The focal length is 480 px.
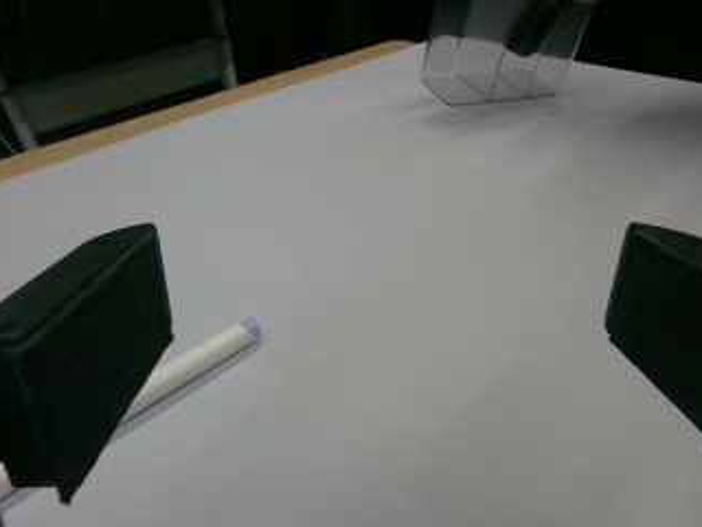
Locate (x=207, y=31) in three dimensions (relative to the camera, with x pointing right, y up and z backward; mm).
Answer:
(-597, 963, -1973)

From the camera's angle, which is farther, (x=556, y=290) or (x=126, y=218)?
(x=126, y=218)

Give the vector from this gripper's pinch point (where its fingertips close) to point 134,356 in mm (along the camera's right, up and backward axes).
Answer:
(-47, -14, 31)

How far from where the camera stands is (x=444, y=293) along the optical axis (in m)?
0.272

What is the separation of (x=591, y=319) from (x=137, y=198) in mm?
328

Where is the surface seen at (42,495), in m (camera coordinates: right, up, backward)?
(-0.123, -0.092, -0.189)

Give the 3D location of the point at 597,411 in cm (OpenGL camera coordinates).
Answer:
(10.9, -6.5, -20.8)

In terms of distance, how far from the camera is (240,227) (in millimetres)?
333

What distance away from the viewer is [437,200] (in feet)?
1.144

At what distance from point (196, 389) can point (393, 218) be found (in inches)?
6.89

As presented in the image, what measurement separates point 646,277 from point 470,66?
15.87 inches

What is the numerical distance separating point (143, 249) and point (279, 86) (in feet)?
1.916

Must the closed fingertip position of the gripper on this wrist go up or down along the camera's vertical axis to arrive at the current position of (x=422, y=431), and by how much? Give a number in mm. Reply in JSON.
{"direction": "down", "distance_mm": 70}

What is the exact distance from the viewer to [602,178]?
365 mm

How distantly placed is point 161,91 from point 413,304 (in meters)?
1.855

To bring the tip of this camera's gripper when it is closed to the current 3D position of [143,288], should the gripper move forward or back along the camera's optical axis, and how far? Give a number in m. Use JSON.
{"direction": "back", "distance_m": 0.028}

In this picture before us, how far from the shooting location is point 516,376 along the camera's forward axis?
225 millimetres

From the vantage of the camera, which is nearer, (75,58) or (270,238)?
(270,238)

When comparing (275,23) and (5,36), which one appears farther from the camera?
(275,23)

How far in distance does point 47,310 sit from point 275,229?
26.9 cm

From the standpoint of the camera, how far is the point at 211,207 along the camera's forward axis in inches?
13.98

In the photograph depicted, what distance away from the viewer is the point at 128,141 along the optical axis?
1.491ft

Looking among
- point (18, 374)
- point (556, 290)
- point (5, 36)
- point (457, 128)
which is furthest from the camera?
point (5, 36)

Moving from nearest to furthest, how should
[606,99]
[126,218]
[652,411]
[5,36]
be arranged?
[652,411] → [126,218] → [606,99] → [5,36]

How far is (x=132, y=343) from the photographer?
3.14 inches

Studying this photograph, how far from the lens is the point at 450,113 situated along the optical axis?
0.479 m

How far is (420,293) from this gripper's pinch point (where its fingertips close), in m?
0.164
